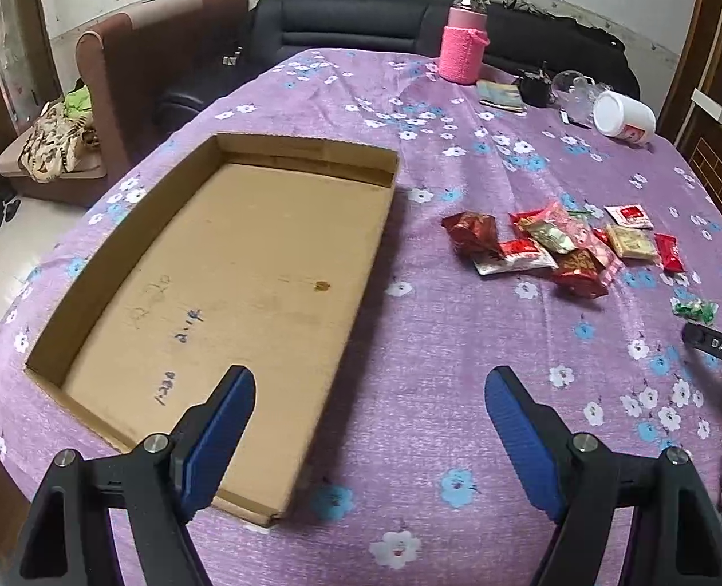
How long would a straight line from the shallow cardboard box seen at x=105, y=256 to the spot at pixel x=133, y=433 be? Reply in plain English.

The distance is about 14.3 cm.

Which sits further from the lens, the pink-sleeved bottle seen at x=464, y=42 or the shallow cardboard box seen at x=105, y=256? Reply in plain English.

That's the pink-sleeved bottle.

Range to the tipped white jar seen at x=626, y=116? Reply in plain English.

Its depth is about 41.3 cm.

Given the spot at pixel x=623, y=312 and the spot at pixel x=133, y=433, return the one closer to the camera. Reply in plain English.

The spot at pixel x=133, y=433, it seems.

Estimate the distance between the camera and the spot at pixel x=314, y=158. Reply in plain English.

Approximately 33.1 cm.

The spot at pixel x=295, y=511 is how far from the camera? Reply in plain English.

Its depth is about 16.2 cm.

